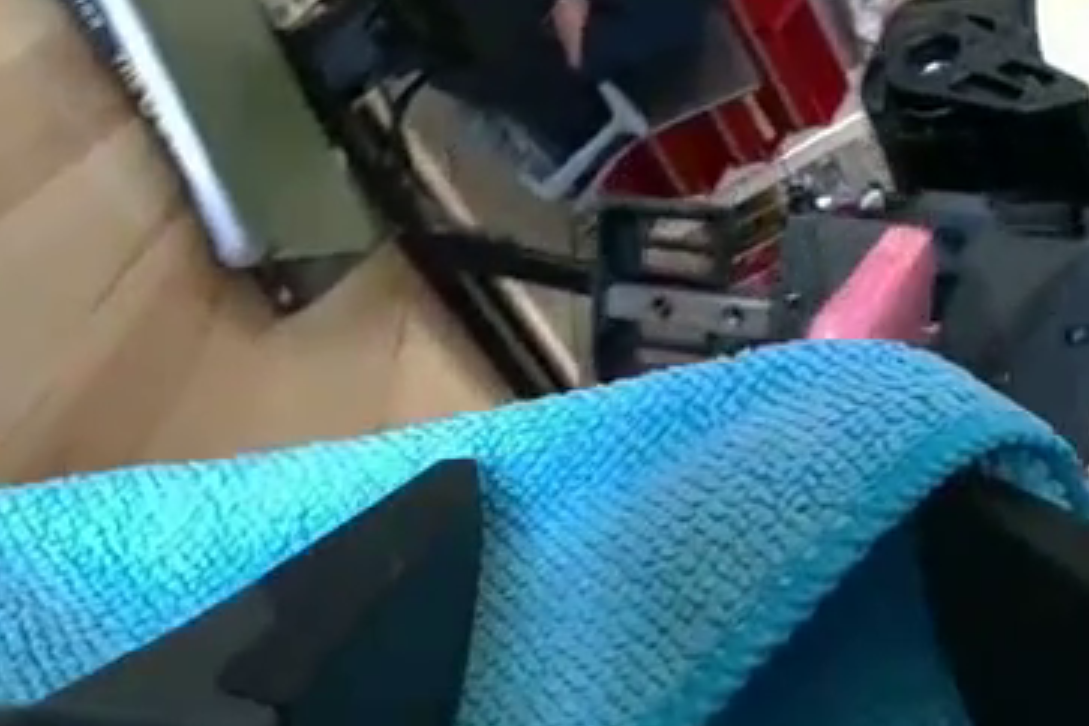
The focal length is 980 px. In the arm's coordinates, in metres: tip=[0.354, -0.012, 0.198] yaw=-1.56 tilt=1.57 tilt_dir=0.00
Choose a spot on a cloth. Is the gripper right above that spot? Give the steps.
Cloth: pixel (658, 535)
Where the gripper would land: below the image
Gap right in the image ~ -0.006 m
Gap up in the image ~ -0.014 m (measured parallel to the ground, though from here the point appears above the landing spot)
Image right, in the arm's axes = (cos(yaw), sin(yaw)) = (cos(-1.56), sin(-1.56)) = (0.011, -1.000)
Image up, in the arm's axes = (-sin(yaw), cos(yaw)) = (1.000, 0.011)
Move = gap right * image right + gap up * image up = -0.006 * (0.011, -1.000) + (-0.014) * (1.000, 0.011) = (-0.014, 0.006) m
New position = tip + move = (0.354, -0.012) + (-0.014, 0.006) = (0.340, -0.006) m
Length of the move = sqrt((-0.014)**2 + 0.006**2) = 0.015 m
Lined up (within 0.02 m)? 0.015 < 0.02, so yes
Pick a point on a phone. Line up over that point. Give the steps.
Phone: pixel (868, 280)
Where the gripper would land: below the image
Gap right in the image ~ 0.025 m
Gap up in the image ~ 0.095 m
Image right, in the arm's axes = (cos(yaw), sin(yaw)) = (cos(-1.56), sin(-1.56)) = (0.011, -1.000)
Image up, in the arm's axes = (-sin(yaw), cos(yaw)) = (1.000, 0.011)
Move = gap right * image right + gap up * image up = 0.025 * (0.011, -1.000) + 0.095 * (1.000, 0.011) = (0.095, -0.024) m
New position = tip + move = (0.354, -0.012) + (0.095, -0.024) = (0.449, -0.036) m
Length of the move = sqrt(0.095**2 + (-0.024)**2) = 0.098 m
Lined up to begin with (within 0.02 m)? 0.098 >= 0.02, so no
